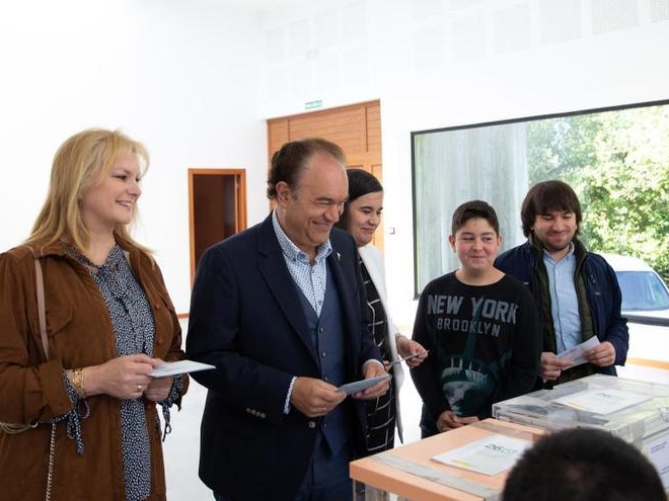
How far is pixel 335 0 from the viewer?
33.7 feet

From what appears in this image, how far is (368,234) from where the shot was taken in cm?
256

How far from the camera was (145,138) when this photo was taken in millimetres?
10476

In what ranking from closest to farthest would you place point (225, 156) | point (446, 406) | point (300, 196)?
point (300, 196) → point (446, 406) → point (225, 156)

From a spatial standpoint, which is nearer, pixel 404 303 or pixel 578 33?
pixel 578 33

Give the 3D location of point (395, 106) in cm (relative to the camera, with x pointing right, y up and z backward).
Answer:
(80, 188, -952)

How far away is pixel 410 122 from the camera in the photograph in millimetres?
9340

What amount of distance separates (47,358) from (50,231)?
0.32 m

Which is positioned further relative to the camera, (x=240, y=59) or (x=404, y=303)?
(x=240, y=59)

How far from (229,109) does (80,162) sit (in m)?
9.91

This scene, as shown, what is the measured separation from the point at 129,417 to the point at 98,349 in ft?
0.68

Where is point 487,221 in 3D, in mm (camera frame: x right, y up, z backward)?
(556, 107, -2679)

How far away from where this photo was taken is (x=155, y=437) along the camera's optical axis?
1.95 m

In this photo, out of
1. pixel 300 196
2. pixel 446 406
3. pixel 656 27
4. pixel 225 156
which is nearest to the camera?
pixel 300 196

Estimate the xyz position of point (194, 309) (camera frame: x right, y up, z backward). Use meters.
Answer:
(-0.38, -0.16, -1.98)

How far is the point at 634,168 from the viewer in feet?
24.3

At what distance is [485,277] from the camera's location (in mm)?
2637

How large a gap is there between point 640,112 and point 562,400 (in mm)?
6190

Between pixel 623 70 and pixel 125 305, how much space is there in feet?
21.7

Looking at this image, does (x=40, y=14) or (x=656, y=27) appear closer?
(x=656, y=27)

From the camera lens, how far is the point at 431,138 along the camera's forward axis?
9.28 metres

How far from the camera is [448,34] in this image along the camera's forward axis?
28.7 feet

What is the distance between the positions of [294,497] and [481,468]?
0.66 meters
